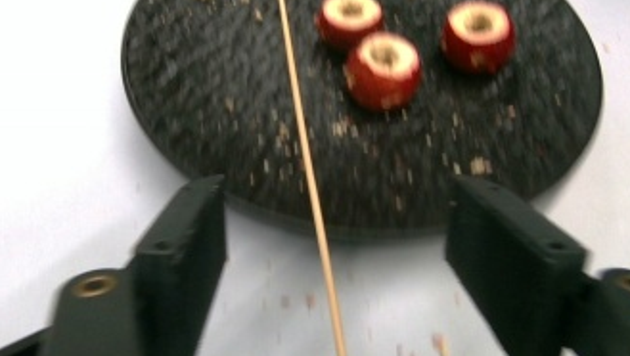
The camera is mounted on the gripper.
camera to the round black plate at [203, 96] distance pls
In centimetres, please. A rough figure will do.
17 centimetres
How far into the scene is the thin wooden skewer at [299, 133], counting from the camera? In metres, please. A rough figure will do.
0.17 metres
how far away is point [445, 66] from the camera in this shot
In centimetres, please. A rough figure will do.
20 centimetres
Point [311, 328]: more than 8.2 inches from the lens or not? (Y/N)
N
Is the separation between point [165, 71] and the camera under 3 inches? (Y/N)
N
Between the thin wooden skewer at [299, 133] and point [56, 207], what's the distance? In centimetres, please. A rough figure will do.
10 centimetres
